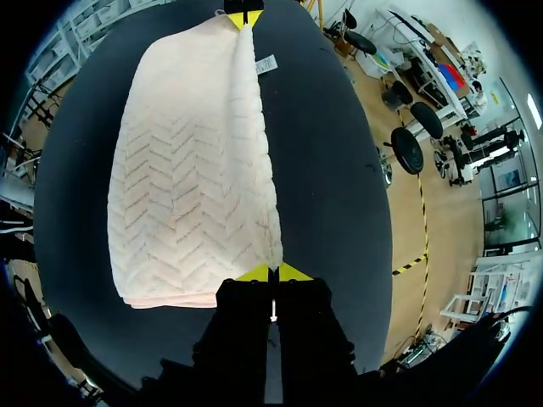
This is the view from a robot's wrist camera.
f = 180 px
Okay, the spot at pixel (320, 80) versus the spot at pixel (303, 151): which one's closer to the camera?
spot at pixel (303, 151)
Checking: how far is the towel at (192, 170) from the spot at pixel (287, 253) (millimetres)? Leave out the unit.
135
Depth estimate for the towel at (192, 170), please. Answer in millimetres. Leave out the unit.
171
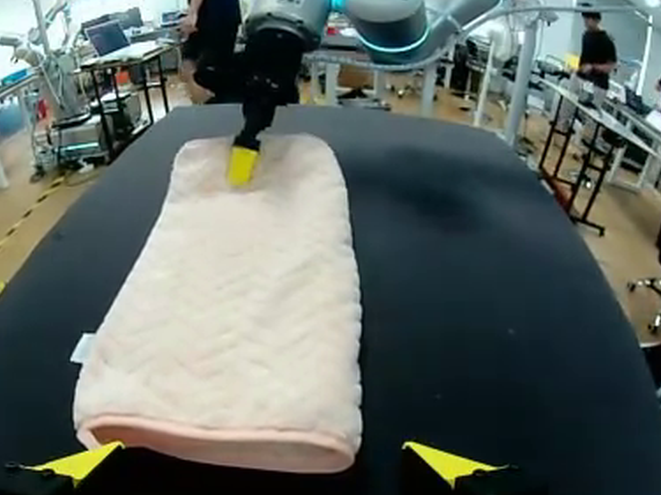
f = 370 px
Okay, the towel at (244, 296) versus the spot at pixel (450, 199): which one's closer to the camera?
towel at (244, 296)
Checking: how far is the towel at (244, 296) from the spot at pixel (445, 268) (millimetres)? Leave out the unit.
191
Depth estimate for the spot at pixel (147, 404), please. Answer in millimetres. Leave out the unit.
177
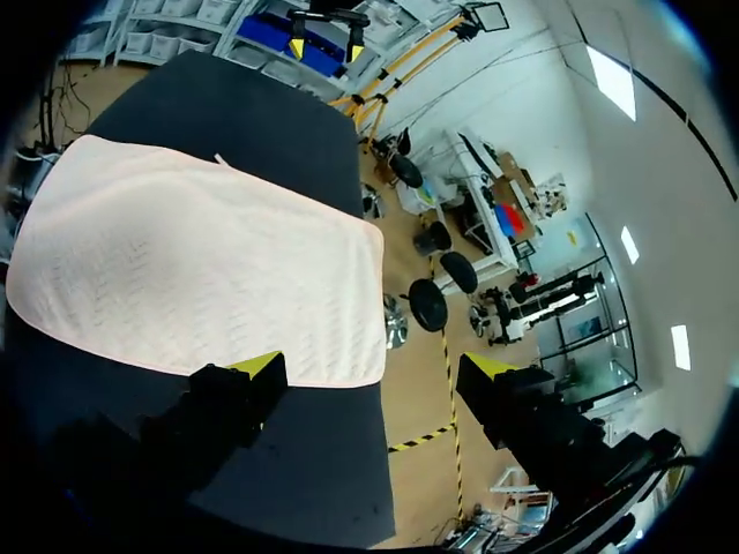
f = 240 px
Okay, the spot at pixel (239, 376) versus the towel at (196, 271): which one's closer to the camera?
spot at pixel (239, 376)
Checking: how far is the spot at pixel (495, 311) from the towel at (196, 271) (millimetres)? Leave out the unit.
2806
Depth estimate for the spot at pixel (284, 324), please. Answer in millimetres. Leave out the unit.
329
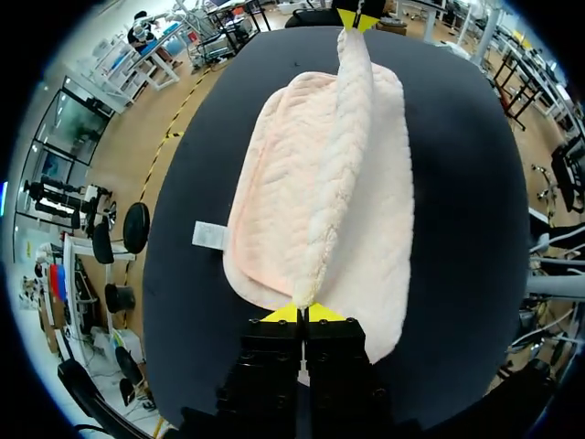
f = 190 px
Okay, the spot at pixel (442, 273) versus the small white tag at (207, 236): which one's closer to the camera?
spot at pixel (442, 273)
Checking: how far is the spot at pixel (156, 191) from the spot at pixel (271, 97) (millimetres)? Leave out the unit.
1516
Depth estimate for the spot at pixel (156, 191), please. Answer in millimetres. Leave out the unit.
1254
